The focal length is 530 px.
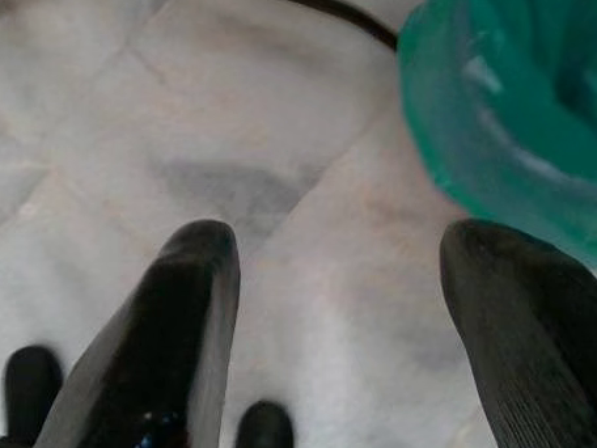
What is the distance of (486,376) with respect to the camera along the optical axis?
8.6cm

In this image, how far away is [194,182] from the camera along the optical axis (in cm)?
67.3

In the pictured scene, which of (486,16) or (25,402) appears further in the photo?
(25,402)

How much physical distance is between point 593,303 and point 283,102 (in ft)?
2.132

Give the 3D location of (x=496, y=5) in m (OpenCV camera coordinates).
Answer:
(0.151, -0.166, 0.405)

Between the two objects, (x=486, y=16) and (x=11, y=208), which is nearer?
(x=486, y=16)

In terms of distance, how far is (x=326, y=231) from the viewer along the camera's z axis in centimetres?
66.6

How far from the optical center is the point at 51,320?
2.091ft

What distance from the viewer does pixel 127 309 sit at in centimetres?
6.6

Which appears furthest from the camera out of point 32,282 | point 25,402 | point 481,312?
point 32,282

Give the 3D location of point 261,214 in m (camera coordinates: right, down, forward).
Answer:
(-0.047, -0.012, 0.669)

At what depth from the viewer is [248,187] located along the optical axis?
2.210ft

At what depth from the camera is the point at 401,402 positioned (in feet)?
2.071

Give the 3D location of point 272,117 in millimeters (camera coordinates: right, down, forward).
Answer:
(-33, -140, 689)

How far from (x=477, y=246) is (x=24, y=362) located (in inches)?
25.43

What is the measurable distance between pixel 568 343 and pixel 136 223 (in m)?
0.643

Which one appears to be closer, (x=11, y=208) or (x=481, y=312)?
(x=481, y=312)

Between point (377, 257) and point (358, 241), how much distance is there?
3.1cm

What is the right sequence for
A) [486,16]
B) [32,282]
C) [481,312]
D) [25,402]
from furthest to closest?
[32,282]
[25,402]
[486,16]
[481,312]

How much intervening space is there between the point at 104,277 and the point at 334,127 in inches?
13.74

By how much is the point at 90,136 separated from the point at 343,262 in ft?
1.207

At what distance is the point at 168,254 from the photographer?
77 mm

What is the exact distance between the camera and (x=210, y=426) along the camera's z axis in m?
0.069
